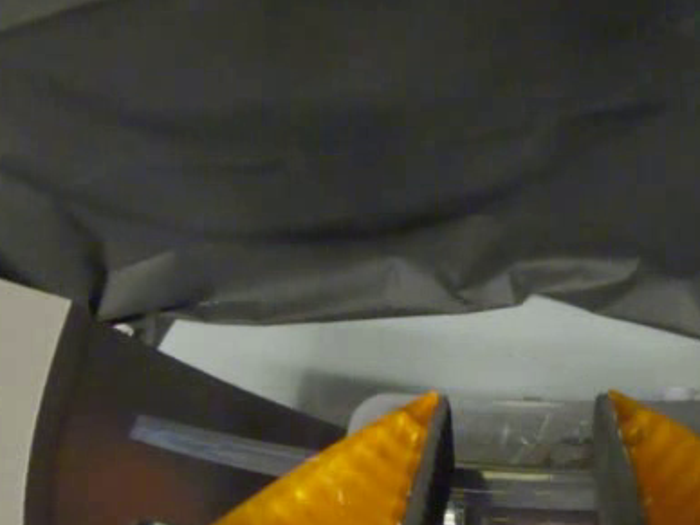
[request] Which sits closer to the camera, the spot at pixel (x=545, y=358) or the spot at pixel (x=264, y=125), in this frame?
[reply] the spot at pixel (x=264, y=125)
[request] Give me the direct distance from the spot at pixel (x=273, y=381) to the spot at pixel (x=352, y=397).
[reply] 7.1 inches
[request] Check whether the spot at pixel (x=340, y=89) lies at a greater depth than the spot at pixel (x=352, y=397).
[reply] no
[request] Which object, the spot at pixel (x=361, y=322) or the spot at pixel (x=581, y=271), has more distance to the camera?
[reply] the spot at pixel (x=361, y=322)
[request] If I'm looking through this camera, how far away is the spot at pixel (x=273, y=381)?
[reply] 47.8 inches
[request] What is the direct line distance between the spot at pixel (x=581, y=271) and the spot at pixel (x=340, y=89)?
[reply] 24.6 inches
